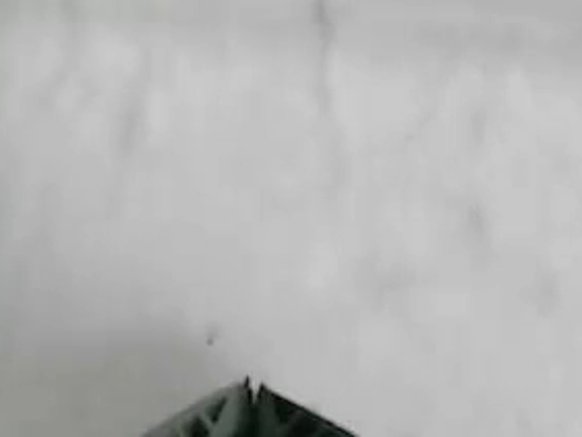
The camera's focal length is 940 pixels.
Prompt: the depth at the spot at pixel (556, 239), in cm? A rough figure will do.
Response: 16

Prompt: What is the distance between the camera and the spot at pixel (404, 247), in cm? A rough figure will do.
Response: 16

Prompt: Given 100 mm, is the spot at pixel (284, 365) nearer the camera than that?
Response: No

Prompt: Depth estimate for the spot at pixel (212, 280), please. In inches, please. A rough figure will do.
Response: 6

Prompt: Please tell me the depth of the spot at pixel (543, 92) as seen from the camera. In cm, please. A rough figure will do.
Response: 16

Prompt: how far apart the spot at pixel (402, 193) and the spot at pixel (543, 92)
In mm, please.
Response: 30

